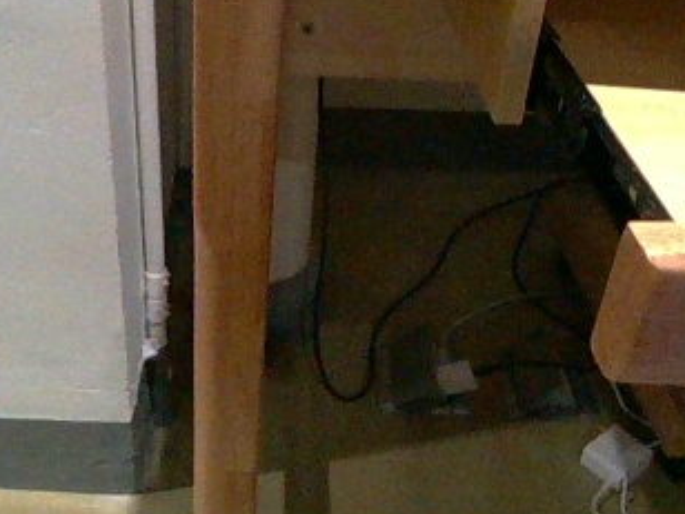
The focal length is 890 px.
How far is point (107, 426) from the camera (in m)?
0.925
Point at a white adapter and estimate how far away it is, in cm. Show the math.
Pixel: (619, 459)
Endpoints: (583, 463), (632, 482)
Span in the image = √((632 - 583)² + (482 - 463)²) = 53 px
Real span ≈ 5.7 cm
Depth = focal length × real span / span in the image = 890 × 5.7 / 53 = 95.7 cm
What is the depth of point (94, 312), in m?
0.847
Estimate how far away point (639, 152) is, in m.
0.309
